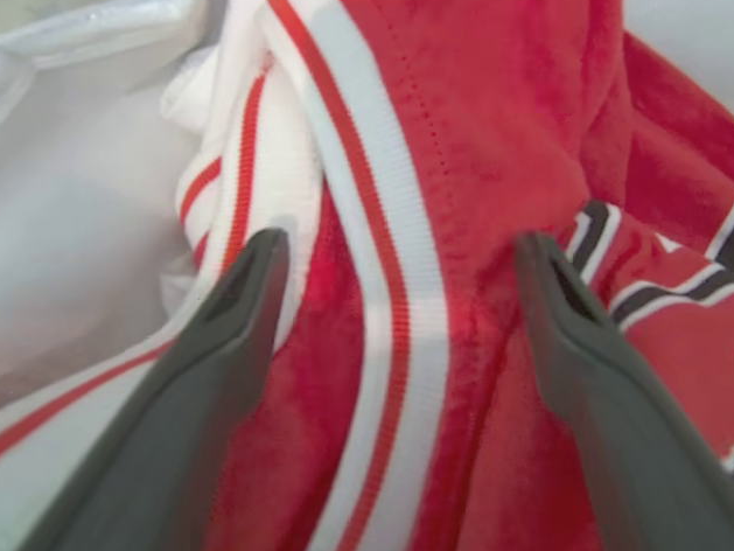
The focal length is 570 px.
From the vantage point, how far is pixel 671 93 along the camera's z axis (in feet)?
0.496

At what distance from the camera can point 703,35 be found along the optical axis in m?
0.151

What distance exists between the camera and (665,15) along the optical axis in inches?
5.94

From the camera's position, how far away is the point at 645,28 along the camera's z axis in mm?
153
